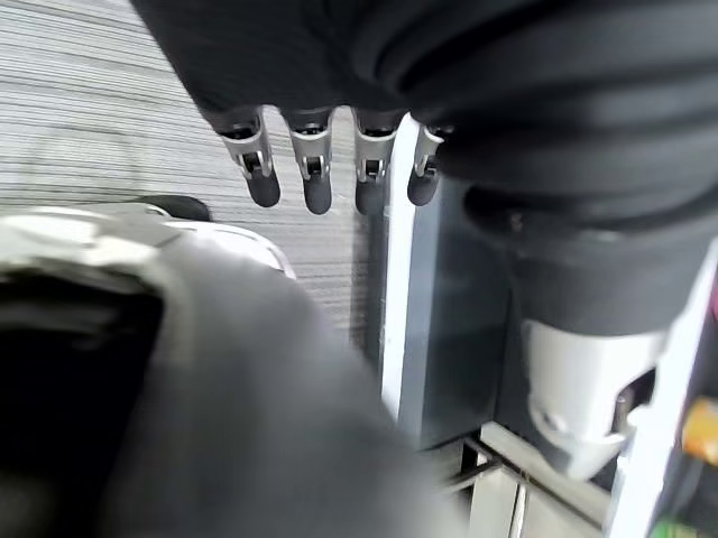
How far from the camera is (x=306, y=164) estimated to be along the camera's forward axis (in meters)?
0.161

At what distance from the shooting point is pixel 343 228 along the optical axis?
26.25 inches

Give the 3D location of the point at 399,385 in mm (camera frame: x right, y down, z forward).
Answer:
(65, 181, 657)

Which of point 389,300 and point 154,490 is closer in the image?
point 154,490

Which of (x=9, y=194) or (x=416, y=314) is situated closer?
(x=9, y=194)

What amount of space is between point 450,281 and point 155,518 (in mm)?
621

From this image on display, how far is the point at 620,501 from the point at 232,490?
459mm

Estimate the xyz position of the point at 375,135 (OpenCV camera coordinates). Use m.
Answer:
(0.004, -0.058, 0.133)

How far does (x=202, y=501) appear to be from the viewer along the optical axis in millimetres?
75

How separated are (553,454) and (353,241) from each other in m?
0.630

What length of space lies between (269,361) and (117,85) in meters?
0.548

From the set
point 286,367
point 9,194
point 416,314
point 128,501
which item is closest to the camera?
point 128,501

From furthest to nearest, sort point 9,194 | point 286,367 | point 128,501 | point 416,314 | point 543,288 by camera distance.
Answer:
point 416,314, point 9,194, point 286,367, point 128,501, point 543,288

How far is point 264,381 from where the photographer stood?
10.1cm

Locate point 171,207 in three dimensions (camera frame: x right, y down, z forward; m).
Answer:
(-0.288, -0.120, 0.522)

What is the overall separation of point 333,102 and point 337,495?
8.5 cm

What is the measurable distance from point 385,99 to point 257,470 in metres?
0.084

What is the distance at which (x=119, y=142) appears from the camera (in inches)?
18.82

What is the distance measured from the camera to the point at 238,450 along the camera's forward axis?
0.083m

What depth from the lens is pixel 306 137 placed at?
14.4cm

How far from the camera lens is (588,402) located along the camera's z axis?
60 mm

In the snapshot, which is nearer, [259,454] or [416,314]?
[259,454]

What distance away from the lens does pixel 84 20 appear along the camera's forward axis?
433 millimetres
